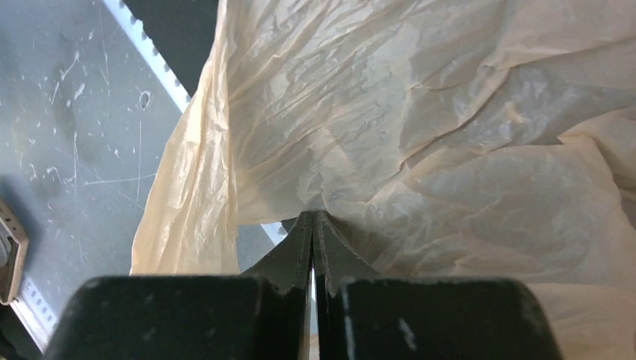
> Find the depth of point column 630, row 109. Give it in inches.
3.8
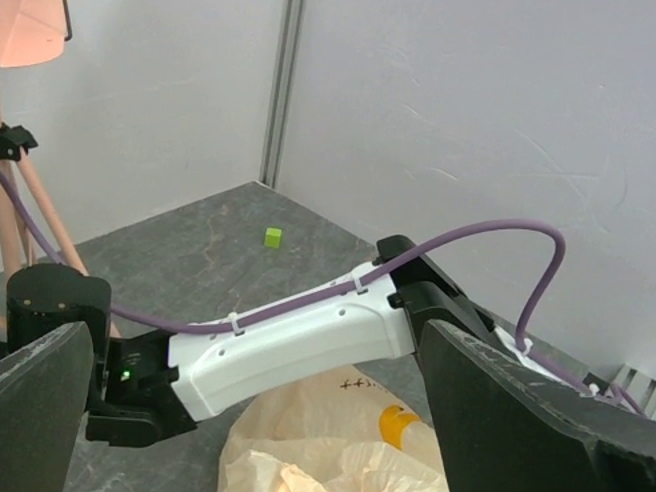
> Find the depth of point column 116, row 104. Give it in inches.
33.5
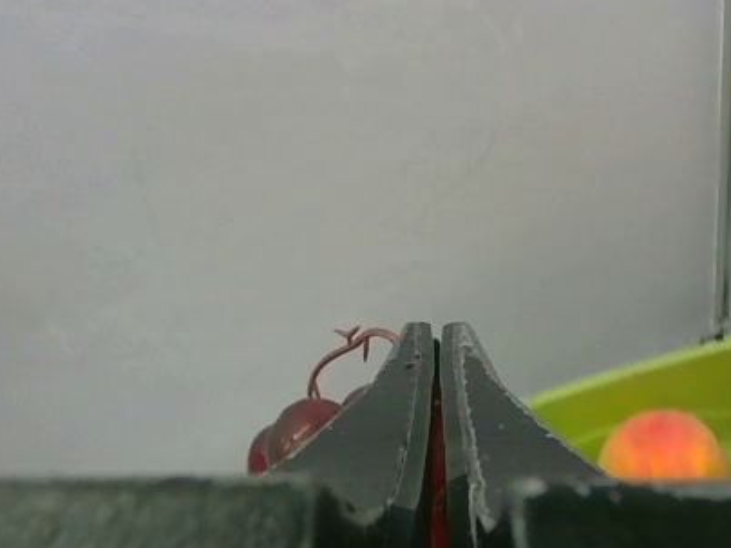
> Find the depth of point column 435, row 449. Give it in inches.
3.6
